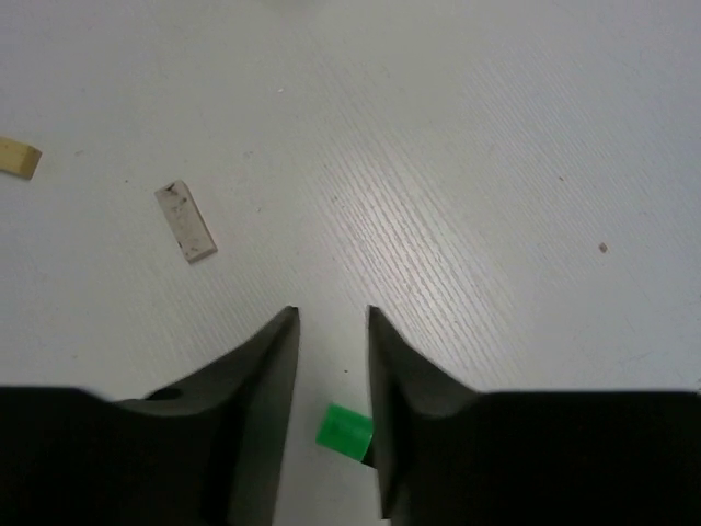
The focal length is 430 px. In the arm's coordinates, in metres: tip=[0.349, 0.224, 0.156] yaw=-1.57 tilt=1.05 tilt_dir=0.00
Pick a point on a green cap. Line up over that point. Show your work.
Green cap: pixel (346, 430)
Going straight down, the gripper lands at: (342, 328)
Gap right in the picture ≈ 0.003 m
Gap up in the picture ≈ -0.063 m
Picture right, in the arm's axes = (cos(yaw), sin(yaw)) = (cos(-1.57), sin(-1.57)) = (0.001, -1.000)
Picture up, in the arm's axes = (-sin(yaw), cos(yaw)) = (1.000, 0.001)
Move = gap right * picture right + gap up * picture up = 0.003 * (0.001, -1.000) + (-0.063) * (1.000, 0.001) = (-0.063, -0.003) m
Goal = tip + move = (0.349, 0.224) + (-0.063, -0.003) = (0.286, 0.221) m
Length of the move = sqrt((-0.063)^2 + (-0.003)^2) = 0.063 m
Already lined up (within 0.02 m)? 0.063 >= 0.02, so no
